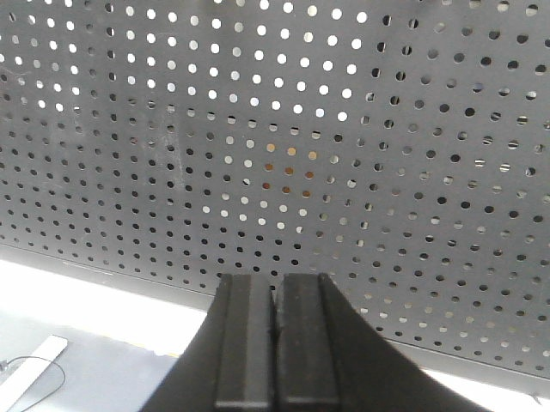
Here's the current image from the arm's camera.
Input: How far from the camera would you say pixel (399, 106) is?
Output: Roughly 29 cm from the viewpoint.
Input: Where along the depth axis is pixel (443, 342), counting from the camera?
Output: 36 cm, roughly.
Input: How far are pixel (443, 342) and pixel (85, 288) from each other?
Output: I'd say 34 cm.
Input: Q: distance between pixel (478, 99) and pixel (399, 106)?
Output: About 5 cm.
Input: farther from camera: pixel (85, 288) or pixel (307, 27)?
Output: Pixel (85, 288), by depth.
